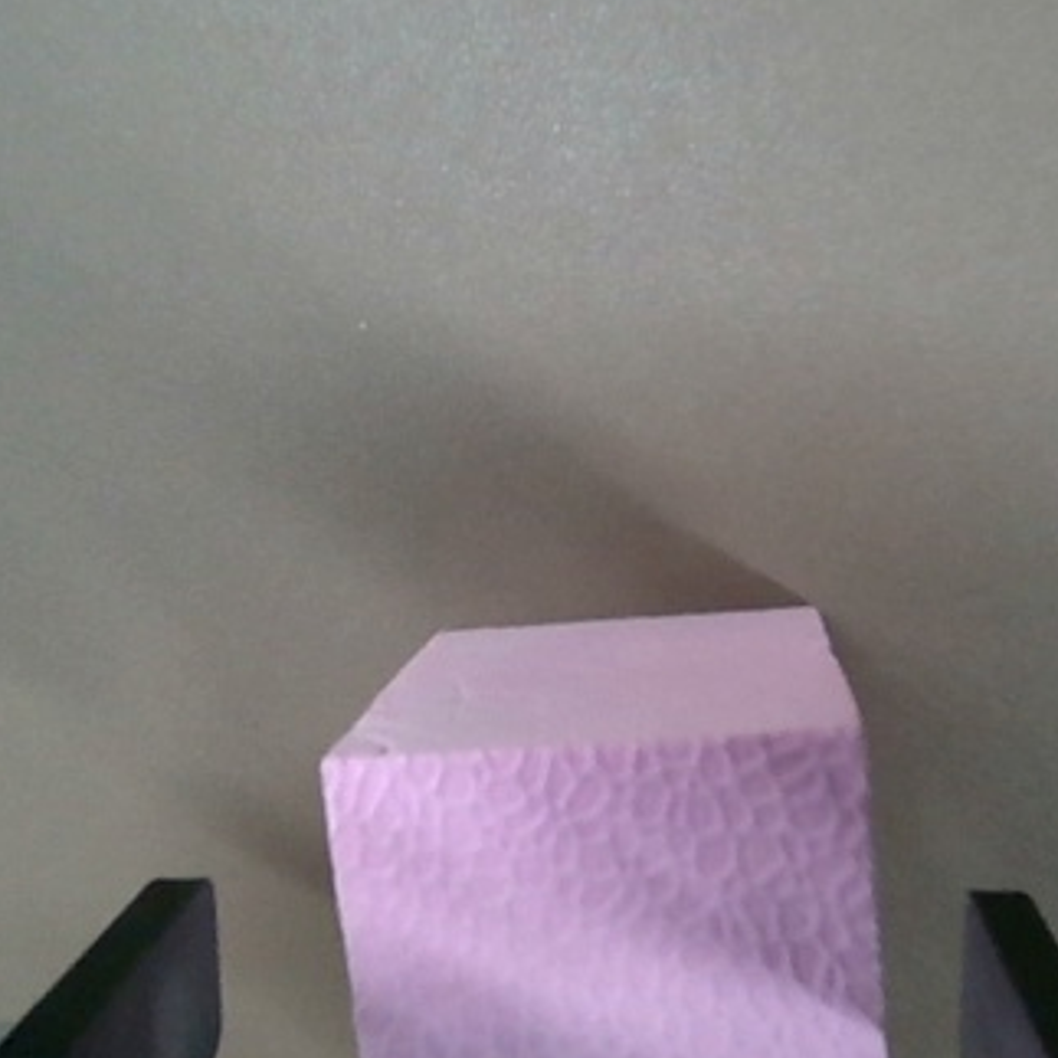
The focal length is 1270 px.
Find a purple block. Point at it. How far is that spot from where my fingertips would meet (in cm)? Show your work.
Where the fingertips would meet: pixel (592, 952), depth ≈ 16.4 cm
Purple block: pixel (601, 833), depth ≈ 14.2 cm
Ahead = object depth - fingertip depth = 14.2 - 16.4 = -2.2 cm
Right of the fingertips ≈ 0.2 cm
Down from the fingertips ≈ -2.2 cm
Distance = √(ahead² + right² + down²) = √((-2.2)² + 0.2² + (-2.2)²) = 3.1 cm
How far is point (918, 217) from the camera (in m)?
0.19
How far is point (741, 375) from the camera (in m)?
0.20
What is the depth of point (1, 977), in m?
0.21
